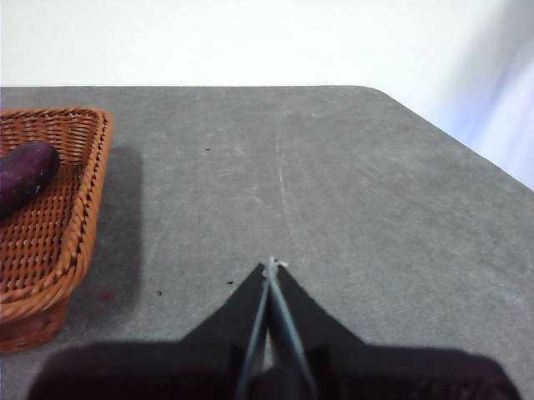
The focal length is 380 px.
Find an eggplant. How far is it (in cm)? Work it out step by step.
Pixel: (30, 166)
Endpoints: (6, 154), (36, 195)
Apparent size = sqrt((36 - 6)^2 + (195 - 154)^2) = 51 px
Real size ≈ 4.5 cm
Depth = focal length * real size / apparent size = 380 * 4.5 / 51 = 33.5 cm
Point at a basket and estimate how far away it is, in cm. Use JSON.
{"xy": [47, 239], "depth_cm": 31.0}
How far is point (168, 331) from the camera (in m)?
0.260
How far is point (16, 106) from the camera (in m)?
0.579
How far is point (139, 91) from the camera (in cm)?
68.5
